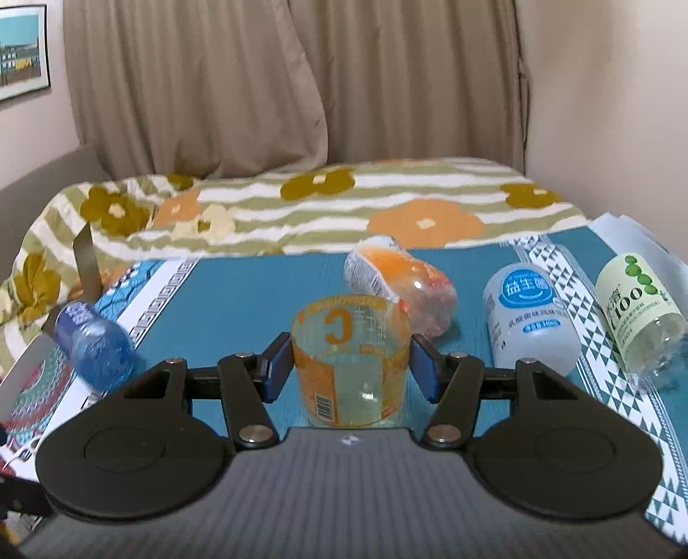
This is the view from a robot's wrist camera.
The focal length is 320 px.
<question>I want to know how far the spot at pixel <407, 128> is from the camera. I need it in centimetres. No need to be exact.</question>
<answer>134 centimetres</answer>
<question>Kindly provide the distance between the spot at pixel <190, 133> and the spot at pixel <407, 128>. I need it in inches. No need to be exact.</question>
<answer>41 inches</answer>
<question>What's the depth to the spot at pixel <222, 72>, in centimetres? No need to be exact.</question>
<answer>114 centimetres</answer>
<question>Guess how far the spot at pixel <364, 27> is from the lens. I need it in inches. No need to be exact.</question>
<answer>42 inches</answer>
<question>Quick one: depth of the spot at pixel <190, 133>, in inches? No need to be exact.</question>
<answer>53 inches</answer>
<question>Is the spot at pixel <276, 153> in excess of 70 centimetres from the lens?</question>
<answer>yes</answer>
